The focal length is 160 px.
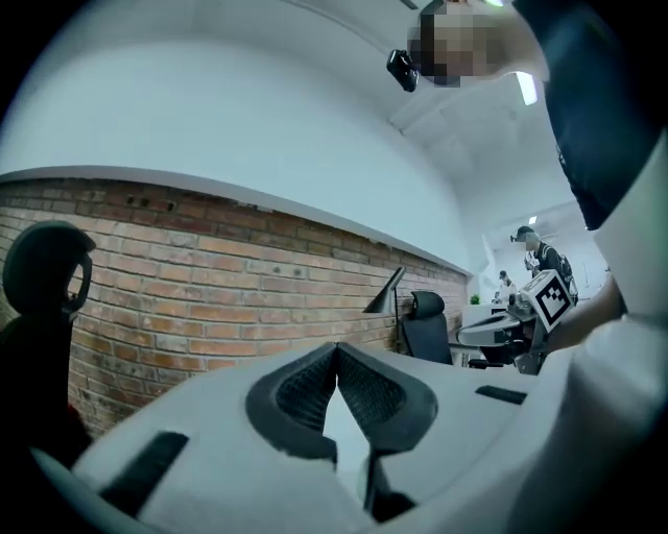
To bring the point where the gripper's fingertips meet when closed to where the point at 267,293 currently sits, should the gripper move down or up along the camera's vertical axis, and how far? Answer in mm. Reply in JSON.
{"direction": "down", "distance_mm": 49}

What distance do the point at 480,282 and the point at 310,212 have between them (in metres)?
2.683

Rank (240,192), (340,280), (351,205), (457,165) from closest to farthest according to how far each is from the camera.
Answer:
(240,192) → (351,205) → (340,280) → (457,165)

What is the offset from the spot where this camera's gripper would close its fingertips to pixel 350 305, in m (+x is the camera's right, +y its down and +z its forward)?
(0.061, 0.137, 0.647)

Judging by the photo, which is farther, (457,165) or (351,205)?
(457,165)

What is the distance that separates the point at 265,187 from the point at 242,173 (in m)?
0.094

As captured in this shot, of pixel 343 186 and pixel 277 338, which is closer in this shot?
pixel 277 338

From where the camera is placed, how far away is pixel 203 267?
0.448 m

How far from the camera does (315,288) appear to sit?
0.673 metres

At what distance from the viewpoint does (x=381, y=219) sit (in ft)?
2.602

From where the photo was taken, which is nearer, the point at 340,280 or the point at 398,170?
the point at 340,280

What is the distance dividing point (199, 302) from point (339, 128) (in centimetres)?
114.0

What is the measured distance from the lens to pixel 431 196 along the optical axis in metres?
1.364

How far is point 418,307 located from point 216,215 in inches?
44.19

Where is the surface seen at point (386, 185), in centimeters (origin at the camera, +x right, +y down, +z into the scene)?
(32.2, -51.9, 91.1)

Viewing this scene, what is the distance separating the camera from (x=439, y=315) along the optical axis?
41.02 inches

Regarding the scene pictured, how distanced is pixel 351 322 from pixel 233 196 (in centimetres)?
73.9

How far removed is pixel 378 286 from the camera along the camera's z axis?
2.926 ft

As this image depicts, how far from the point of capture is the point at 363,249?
0.877m

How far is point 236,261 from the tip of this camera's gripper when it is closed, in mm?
555

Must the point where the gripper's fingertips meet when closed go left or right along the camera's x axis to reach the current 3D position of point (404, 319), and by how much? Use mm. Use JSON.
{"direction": "right", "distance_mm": 398}

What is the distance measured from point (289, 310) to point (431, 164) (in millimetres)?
2482

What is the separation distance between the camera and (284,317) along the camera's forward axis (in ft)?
1.882

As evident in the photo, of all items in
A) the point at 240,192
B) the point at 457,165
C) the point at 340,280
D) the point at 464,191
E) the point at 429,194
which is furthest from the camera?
the point at 464,191

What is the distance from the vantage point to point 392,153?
1097mm

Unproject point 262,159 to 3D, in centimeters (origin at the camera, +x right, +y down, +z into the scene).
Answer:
(-27.5, -40.3, 48.9)

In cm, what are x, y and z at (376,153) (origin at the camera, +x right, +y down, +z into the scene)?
(27.9, -78.5, 93.8)
